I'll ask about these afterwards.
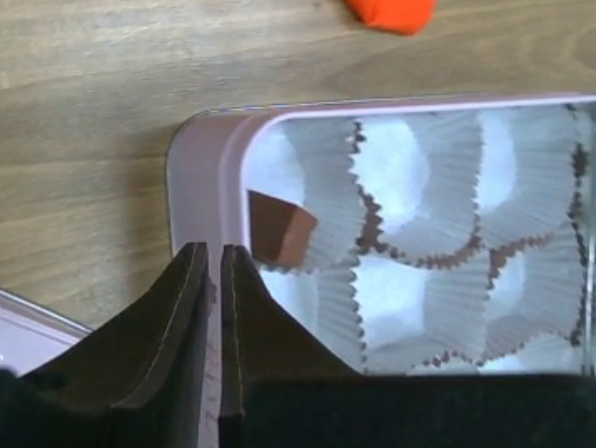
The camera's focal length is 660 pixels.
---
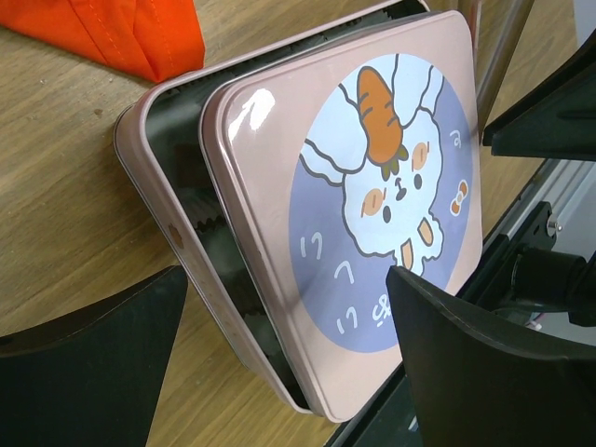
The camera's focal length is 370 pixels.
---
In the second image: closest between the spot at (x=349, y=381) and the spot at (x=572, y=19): the spot at (x=349, y=381)
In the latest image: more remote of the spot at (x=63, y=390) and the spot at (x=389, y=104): the spot at (x=389, y=104)
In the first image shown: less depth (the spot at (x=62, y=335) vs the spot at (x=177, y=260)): the spot at (x=177, y=260)
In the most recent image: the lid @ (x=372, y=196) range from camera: 0.186 m
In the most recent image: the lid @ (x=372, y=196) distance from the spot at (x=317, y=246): 0.043 m
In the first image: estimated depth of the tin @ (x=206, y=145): 0.205 m
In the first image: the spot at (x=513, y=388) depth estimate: 0.035 m
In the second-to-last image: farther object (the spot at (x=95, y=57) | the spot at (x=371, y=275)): the spot at (x=371, y=275)
